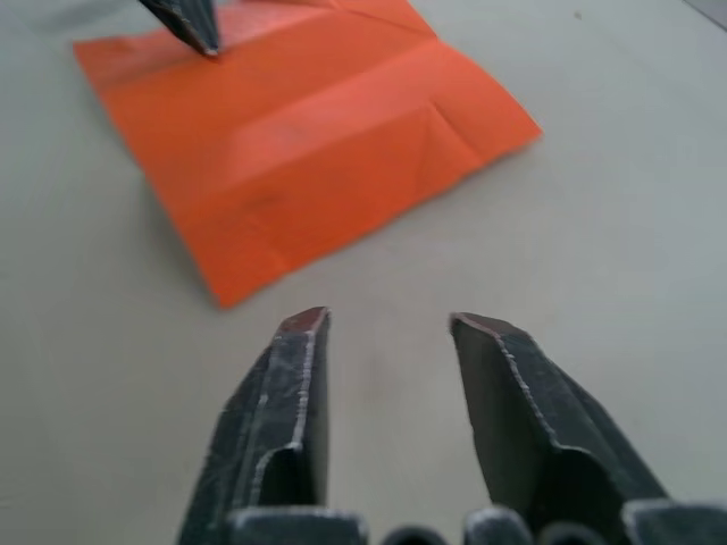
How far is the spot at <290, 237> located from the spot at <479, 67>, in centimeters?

My estimate is 12.0 centimeters.

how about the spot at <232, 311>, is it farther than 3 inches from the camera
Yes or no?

Yes.

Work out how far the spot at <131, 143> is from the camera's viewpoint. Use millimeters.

Around 174 millimeters.

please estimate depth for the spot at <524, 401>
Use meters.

Its depth is about 0.064 meters.

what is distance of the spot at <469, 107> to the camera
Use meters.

The depth is 0.189 meters.

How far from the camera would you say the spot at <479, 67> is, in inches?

It's roughly 7.9 inches from the lens.

